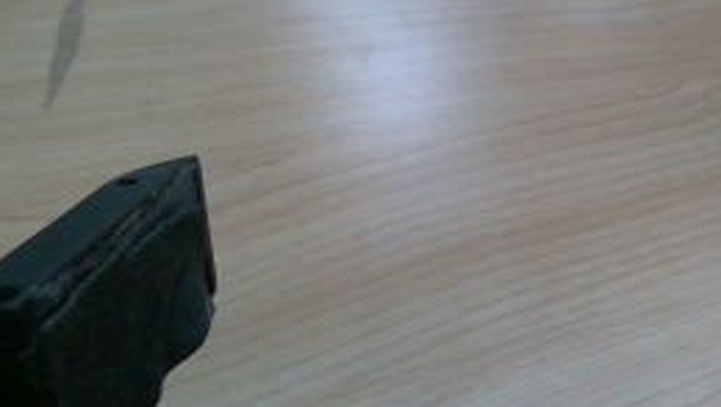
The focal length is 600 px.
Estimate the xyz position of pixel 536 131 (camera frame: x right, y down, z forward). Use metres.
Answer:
(0.066, -0.027, 0.216)

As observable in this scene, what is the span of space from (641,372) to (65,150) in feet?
0.639

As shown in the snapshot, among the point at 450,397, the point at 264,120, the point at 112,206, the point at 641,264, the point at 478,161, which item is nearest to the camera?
the point at 112,206

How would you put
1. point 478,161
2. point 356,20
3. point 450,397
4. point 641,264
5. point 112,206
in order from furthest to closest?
1. point 356,20
2. point 478,161
3. point 641,264
4. point 450,397
5. point 112,206

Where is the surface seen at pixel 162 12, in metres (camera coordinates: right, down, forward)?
(-0.088, -0.087, 0.282)

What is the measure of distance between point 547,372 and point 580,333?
0.051ft

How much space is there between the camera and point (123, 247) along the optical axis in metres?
0.071

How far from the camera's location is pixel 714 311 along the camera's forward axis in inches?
6.31

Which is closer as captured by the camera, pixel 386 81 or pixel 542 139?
pixel 542 139

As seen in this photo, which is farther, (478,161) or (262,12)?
(262,12)

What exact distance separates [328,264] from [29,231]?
0.296 ft

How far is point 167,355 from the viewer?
0.266 feet

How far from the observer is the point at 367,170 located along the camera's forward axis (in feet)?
0.676

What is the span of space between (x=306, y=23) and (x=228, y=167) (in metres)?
0.097

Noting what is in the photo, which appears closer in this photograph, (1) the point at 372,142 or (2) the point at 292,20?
(1) the point at 372,142

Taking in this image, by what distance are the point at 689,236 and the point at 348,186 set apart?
0.363 feet

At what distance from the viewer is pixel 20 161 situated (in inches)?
8.48

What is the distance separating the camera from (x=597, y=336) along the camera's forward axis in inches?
6.20

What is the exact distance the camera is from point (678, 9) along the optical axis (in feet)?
0.911

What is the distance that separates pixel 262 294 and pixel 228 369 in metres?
0.023

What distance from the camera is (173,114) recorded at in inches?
9.05

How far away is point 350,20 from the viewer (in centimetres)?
27.5

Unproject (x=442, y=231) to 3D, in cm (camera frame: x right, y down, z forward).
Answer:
(2.6, 0.8, 18.6)
